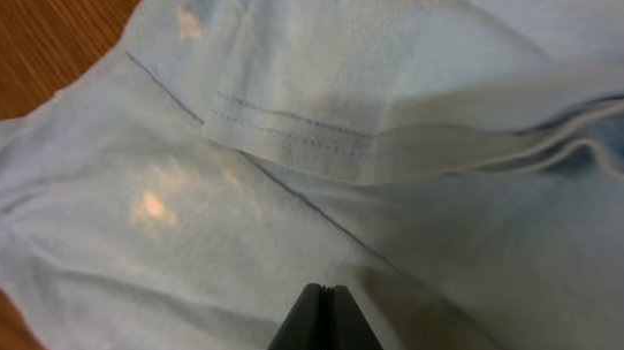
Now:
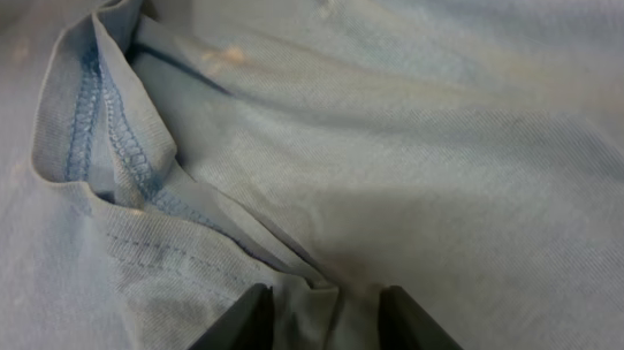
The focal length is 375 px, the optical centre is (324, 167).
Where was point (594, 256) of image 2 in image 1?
out of view
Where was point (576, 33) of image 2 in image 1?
out of view
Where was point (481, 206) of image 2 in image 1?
out of view
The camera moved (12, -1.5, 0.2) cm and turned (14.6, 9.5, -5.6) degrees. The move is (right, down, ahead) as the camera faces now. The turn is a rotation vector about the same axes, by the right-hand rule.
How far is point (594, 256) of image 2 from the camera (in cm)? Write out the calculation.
Match in image 1: out of view, so can't triangulate
Depth by eye ≈ 10.3 cm
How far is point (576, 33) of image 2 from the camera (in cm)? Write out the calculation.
Match in image 1: out of view, so can't triangulate
Depth by eye ≈ 12.7 cm
